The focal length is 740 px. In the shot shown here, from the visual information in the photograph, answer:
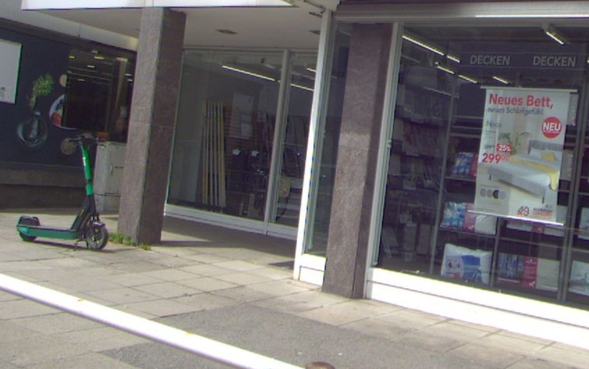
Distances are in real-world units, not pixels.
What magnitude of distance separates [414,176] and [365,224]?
2.04 m

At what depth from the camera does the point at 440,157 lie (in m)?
9.59

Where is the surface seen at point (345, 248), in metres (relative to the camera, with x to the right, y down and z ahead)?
(0.53, 0.62, 7.51)

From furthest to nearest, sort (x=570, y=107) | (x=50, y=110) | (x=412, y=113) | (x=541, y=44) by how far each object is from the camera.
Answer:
(x=50, y=110) > (x=412, y=113) > (x=541, y=44) > (x=570, y=107)

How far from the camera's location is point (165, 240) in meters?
10.3

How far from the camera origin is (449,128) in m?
7.86

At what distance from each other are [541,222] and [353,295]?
201 cm

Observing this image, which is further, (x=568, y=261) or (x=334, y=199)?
(x=334, y=199)

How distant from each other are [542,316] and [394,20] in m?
3.01

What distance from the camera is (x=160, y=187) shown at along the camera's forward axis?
378 inches

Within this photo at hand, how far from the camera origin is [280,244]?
10741 mm

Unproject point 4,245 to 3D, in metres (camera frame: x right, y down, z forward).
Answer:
(-3.25, 0.66, 8.94)

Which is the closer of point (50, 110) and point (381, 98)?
point (381, 98)

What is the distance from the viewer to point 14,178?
1185cm

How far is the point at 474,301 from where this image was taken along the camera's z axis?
6843 mm

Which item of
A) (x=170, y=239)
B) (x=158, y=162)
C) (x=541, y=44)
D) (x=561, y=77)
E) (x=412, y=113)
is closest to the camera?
(x=561, y=77)

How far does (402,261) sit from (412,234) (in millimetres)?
582

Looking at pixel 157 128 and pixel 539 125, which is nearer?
pixel 539 125

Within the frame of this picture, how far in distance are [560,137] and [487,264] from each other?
66.5 inches

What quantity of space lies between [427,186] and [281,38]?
115 inches

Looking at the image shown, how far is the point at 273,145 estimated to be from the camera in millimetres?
13807

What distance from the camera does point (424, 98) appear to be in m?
9.45

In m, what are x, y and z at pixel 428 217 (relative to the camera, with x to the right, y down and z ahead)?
(1.76, 0.42, 9.54)
